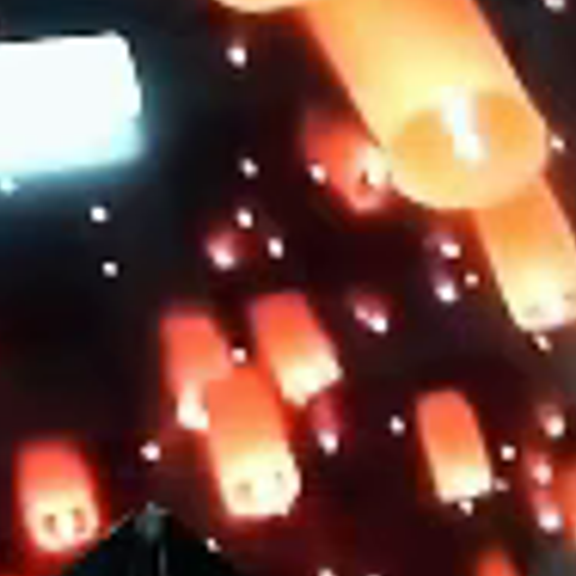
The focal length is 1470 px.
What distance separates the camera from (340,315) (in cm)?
52.4

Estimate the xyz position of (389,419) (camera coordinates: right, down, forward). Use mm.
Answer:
(35, 46, 524)

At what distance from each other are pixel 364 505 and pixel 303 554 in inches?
1.20

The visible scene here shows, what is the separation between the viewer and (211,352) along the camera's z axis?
49.6 centimetres

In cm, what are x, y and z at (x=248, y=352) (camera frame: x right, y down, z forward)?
(-1.4, 2.2, 50.3)

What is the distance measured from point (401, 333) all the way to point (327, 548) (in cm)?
8.4

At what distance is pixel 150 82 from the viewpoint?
0.51 m

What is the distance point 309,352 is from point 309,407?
19 millimetres

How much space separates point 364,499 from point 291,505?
1.15 inches

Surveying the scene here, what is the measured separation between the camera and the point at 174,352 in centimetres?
48.9

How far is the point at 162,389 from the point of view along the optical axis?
48.4 centimetres

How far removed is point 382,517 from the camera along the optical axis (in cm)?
51.3

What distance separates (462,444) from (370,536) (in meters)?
0.05

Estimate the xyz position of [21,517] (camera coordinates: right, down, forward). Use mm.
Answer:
(-82, 71, 449)

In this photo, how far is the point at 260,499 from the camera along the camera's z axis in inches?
19.34

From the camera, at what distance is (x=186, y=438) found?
48.4cm

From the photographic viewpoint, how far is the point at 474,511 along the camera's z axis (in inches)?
20.93
